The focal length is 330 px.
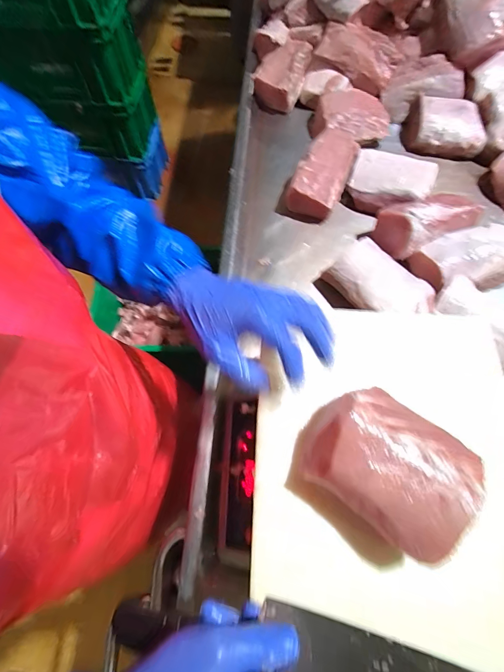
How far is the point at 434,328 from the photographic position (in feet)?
1.46

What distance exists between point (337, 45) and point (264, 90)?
0.18 meters

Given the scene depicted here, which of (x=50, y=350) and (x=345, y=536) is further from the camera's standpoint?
(x=345, y=536)

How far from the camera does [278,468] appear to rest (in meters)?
0.36

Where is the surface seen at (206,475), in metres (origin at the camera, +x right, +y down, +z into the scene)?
(-0.064, 0.197, 0.464)

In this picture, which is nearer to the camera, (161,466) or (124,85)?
(161,466)

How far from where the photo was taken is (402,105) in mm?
735

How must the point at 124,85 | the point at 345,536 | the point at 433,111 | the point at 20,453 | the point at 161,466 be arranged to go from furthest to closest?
the point at 124,85 > the point at 433,111 > the point at 161,466 > the point at 345,536 > the point at 20,453

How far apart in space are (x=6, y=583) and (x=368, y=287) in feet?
1.74

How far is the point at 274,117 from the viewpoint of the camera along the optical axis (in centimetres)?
79.7

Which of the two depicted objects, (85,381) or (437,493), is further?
(437,493)

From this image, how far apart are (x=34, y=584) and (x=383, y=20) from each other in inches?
43.34

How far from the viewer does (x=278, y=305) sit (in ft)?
1.00

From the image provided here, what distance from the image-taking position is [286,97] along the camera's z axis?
0.76 metres

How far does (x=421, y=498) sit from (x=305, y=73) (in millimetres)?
880

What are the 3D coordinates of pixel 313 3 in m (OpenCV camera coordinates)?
(0.144, -0.787, 0.778)

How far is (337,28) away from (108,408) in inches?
36.70

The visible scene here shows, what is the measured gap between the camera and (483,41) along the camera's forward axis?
2.187 ft

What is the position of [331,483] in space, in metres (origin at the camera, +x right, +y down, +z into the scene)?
(0.076, 0.140, 0.312)

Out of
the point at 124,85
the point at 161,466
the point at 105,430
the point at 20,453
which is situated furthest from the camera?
the point at 124,85

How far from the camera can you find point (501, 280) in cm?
58.8

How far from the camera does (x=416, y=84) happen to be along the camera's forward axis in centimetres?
70.9

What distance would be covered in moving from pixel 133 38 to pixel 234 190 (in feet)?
3.40
